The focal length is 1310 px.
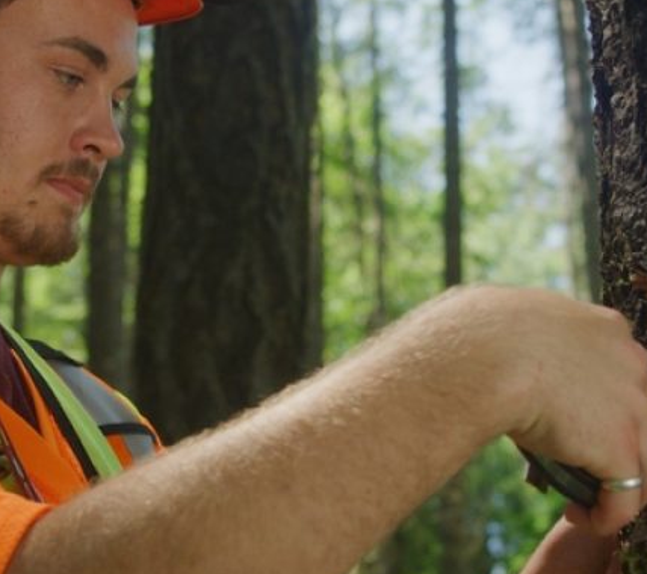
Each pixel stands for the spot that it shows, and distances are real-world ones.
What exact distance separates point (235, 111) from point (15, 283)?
9.32 meters

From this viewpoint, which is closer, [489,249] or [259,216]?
[259,216]

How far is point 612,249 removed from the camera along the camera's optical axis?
1.78 meters

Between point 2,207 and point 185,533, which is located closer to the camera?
point 185,533

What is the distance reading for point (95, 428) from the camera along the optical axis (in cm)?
221

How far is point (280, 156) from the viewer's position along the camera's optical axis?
5.18 m

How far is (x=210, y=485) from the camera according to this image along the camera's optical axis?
1293 mm

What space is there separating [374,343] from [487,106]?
2758 centimetres

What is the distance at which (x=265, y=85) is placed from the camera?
519cm

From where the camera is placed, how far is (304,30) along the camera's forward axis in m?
5.33

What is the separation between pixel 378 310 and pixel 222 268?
519 inches

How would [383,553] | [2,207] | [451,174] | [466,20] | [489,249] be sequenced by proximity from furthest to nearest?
[489,249] > [466,20] > [383,553] > [451,174] > [2,207]

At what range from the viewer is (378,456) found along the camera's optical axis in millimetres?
1316

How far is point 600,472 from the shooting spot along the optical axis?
56.5 inches

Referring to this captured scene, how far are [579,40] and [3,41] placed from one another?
13.1 m

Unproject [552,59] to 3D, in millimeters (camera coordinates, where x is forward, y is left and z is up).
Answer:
(20669, -3637, 3614)

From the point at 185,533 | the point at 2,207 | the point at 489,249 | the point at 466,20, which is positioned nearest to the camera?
the point at 185,533

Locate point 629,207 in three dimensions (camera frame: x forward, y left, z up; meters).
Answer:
(1.73, -0.41, 0.11)

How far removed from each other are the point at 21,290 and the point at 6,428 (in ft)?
43.6

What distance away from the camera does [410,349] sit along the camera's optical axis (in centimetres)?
137

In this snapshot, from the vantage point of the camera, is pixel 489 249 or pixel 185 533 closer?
pixel 185 533

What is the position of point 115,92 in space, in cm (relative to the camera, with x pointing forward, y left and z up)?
(218, 34, 32)

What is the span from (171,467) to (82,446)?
2.69 ft
